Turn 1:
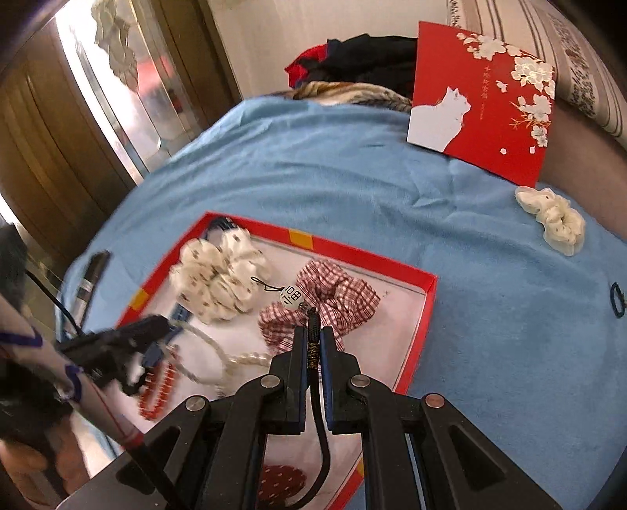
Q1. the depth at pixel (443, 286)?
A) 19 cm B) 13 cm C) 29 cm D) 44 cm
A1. A) 19 cm

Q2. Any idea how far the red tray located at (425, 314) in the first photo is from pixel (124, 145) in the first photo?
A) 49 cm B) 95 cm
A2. B) 95 cm

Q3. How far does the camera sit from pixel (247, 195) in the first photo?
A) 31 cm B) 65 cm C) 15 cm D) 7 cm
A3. A) 31 cm

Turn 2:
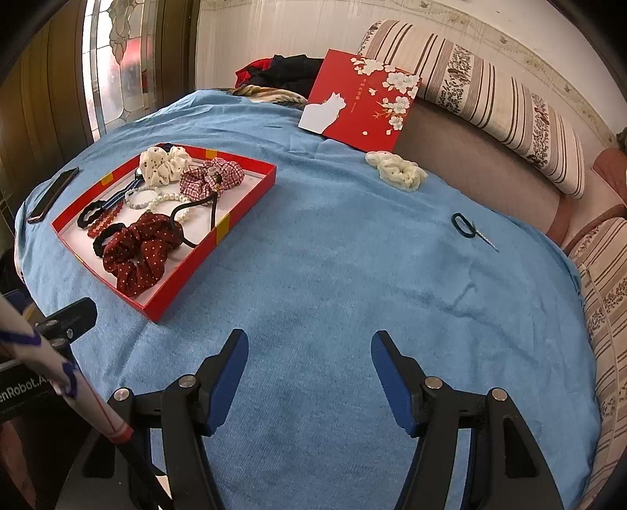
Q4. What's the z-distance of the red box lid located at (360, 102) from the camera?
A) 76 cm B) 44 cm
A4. B) 44 cm

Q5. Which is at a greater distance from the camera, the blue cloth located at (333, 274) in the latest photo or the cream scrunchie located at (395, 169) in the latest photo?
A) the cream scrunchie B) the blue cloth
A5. A) the cream scrunchie

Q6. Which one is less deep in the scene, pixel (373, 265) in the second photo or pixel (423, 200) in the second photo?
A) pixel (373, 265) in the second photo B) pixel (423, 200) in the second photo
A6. A) pixel (373, 265) in the second photo

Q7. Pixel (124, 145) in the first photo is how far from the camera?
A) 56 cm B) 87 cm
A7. A) 56 cm

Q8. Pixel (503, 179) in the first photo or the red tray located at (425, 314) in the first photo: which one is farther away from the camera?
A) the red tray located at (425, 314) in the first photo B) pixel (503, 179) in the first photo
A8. B) pixel (503, 179) in the first photo

